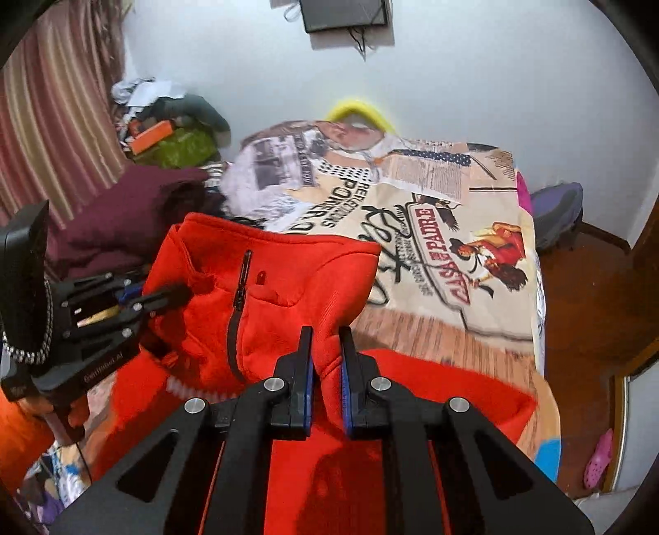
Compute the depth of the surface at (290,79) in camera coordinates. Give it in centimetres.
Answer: 106.9 cm.
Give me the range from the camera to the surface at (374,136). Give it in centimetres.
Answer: 58.6 cm.
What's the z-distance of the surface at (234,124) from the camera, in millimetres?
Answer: 1388 mm.
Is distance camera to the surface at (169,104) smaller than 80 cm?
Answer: No.
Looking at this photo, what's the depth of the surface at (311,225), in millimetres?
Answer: 386 mm.
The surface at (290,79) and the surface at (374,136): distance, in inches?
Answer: 35.2 in.
